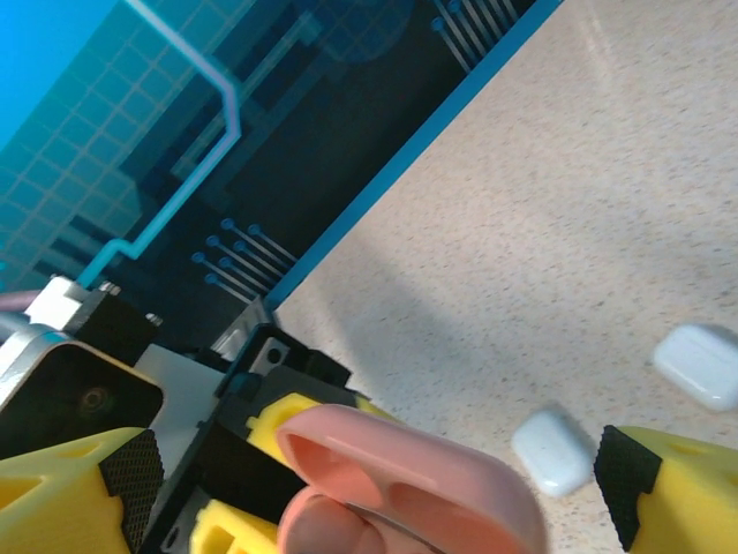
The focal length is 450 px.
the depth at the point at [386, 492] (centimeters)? Somewhere near 8.8 cm.
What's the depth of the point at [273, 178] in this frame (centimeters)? It's roughly 70.9 cm from the lens.
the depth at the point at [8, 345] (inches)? 4.8 in.
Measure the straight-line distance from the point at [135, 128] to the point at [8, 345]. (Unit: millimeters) Somewhere around 576 mm.
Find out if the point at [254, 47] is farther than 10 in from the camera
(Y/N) Y
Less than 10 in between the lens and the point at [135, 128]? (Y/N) N
